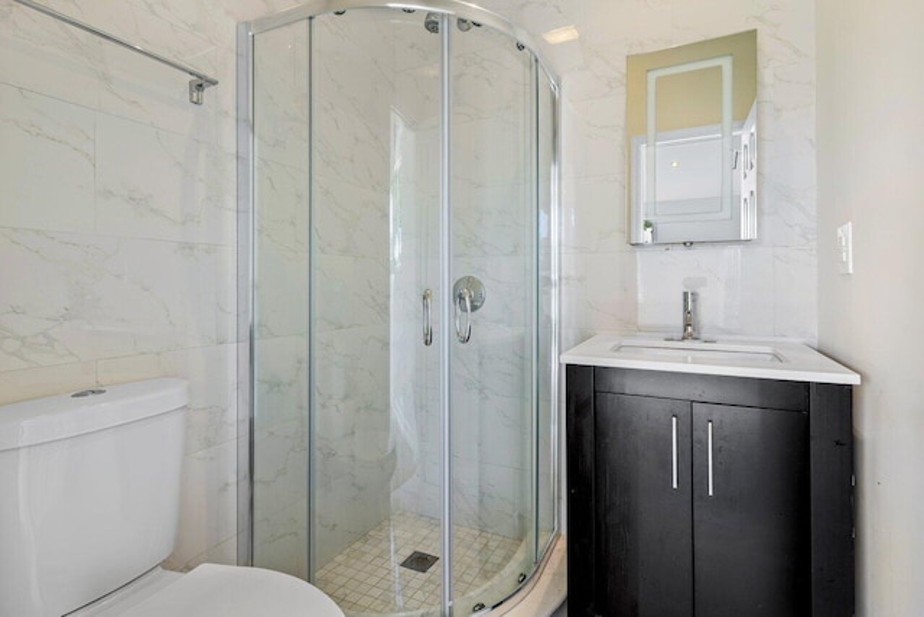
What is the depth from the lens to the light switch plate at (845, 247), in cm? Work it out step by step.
Opposite edges: (845, 222), (846, 274)
Physical span across the view ~ 13.1 cm
Span in pixels = sqrt((846 - 845)**2 + (274 - 222)**2) = 52 px
Focal length ~ 480 px
Distance = focal length * physical span / span in pixels = 480 * 13.1 / 52 = 120.9 cm
